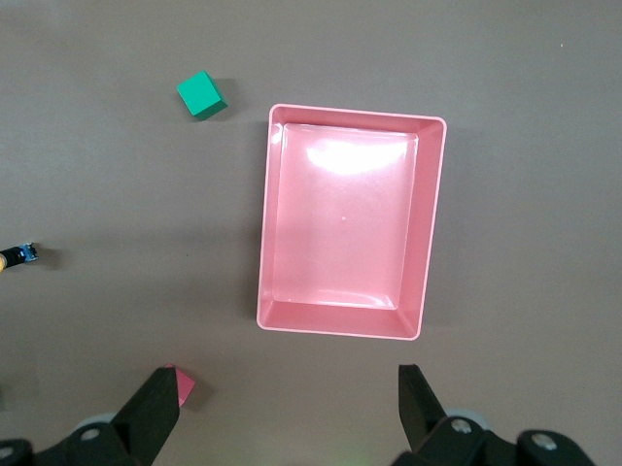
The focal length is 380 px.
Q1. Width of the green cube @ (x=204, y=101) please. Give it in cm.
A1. about 5.1 centimetres

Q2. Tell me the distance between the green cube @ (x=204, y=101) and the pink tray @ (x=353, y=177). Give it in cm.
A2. about 25.9 centimetres

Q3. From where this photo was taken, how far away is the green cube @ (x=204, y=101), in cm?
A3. about 55.9 centimetres

